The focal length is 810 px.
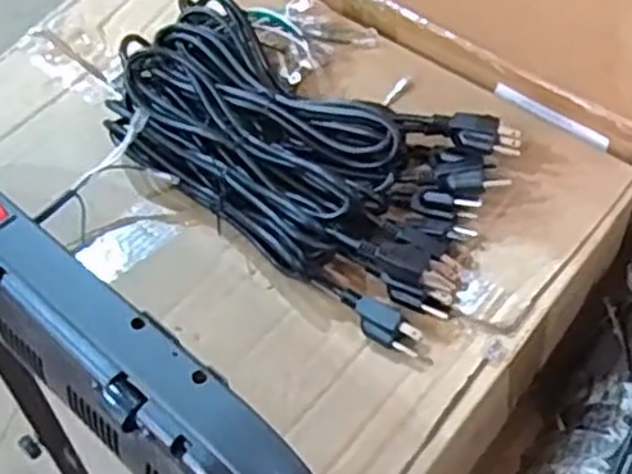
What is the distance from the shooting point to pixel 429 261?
1.895 ft

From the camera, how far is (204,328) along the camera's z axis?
1.959ft

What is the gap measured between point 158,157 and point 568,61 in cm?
31.7

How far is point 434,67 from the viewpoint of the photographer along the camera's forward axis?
0.671m

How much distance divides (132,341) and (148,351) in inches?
0.48

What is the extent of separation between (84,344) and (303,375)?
0.573ft

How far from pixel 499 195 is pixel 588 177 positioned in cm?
6.7

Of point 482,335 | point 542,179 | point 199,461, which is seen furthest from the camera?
point 542,179

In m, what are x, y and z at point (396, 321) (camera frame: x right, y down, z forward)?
(0.055, 0.058, 0.556)

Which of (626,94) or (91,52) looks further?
(91,52)

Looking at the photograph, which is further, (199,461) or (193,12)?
(193,12)

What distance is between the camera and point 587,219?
57.6cm

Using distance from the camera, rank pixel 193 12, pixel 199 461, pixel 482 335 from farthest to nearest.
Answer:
pixel 193 12, pixel 482 335, pixel 199 461

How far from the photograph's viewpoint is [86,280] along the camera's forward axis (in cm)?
46.7

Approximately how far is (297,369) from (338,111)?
0.200 metres

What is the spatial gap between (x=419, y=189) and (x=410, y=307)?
0.323ft

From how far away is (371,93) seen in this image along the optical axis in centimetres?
68.5

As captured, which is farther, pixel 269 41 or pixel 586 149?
pixel 269 41

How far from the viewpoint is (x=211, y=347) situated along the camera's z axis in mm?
588

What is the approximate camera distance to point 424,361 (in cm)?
55.9

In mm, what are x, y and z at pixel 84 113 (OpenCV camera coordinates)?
(-205, -109, 719)

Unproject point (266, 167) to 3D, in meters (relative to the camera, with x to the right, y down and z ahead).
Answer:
(-0.038, -0.053, 0.622)

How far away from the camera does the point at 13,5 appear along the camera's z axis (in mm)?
2123
